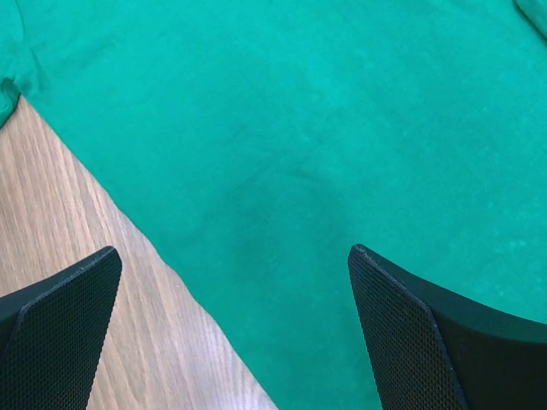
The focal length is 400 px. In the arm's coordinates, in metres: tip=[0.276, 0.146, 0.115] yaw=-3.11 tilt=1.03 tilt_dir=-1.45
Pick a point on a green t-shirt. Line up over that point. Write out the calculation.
Green t-shirt: at (281, 112)
Spot straight below the gripper: (263, 258)
Gap right in the picture ≈ 0.014 m
Gap up in the picture ≈ 0.096 m
Picture right, in the arm's axes = (cos(yaw), sin(yaw)) = (cos(-3.11), sin(-3.11)) = (-1.000, -0.032)
Picture up, in the arm's axes = (-sin(yaw), cos(yaw)) = (0.032, -1.000)
Move = gap right × picture right + gap up × picture up = 0.014 × (-1.000, -0.032) + 0.096 × (0.032, -1.000) = (-0.011, -0.096) m
New position = tip + move = (0.276, 0.146) + (-0.011, -0.096) = (0.265, 0.050) m
Distance to move = √((-0.011)² + (-0.096)²) = 0.097 m
Already lined up (within 0.02 m)? 0.097 ≥ 0.02, so no
